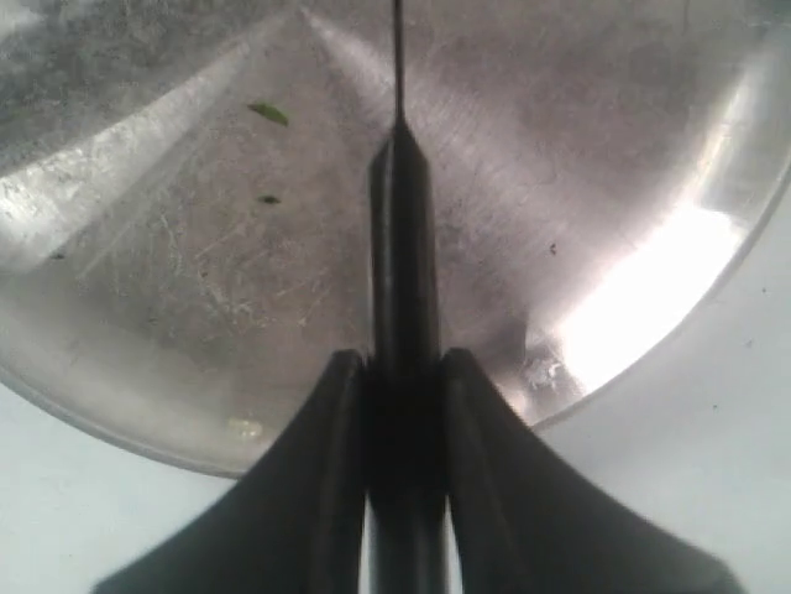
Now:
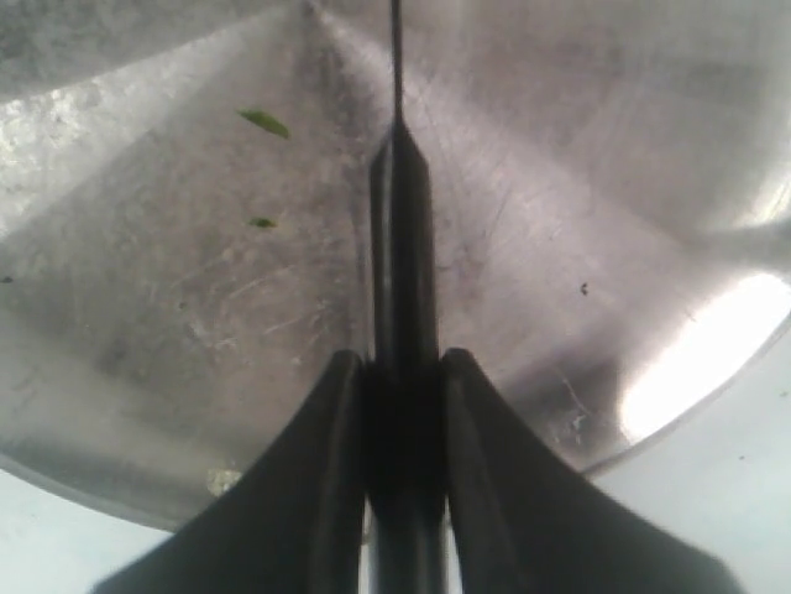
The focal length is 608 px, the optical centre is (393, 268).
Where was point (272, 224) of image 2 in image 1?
[277, 201]
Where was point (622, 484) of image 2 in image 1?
[604, 439]
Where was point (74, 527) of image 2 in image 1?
[116, 483]
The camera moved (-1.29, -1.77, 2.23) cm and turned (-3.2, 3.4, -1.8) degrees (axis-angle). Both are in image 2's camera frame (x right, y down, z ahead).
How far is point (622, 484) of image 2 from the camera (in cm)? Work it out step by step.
In image 1: (604, 439)
Lens distortion: small
Without the rotation = (604, 439) rotated by (3.2, -3.4, 1.8) degrees = (557, 406)
Parallax in y = 406 - 484 = -78 px
Pixels from centre = 406 - 268 = 138 px
Depth = (focal length * move down - pixels from centre * move ahead) / parallax = (608 * (-1.77) - 138 * 2.23) / (-78) = (-1076.16 - 307.74) / (-78) = -1383.9 / (-78) = 17.7 cm
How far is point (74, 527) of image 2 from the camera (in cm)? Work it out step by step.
In image 1: (116, 483)
Lens distortion: small
Without the rotation = (116, 483) rotated by (3.2, -3.4, 1.8) degrees = (70, 442)
Parallax in y = 442 - 527 = -85 px
Pixels from centre = 442 - 268 = 174 px
Depth = (focal length * move down - pixels from centre * move ahead) / parallax = (608 * (-1.77) - 174 * 2.23) / (-85) = (-1076.16 - 388.02) / (-85) = -1464.18 / (-85) = 17.2 cm
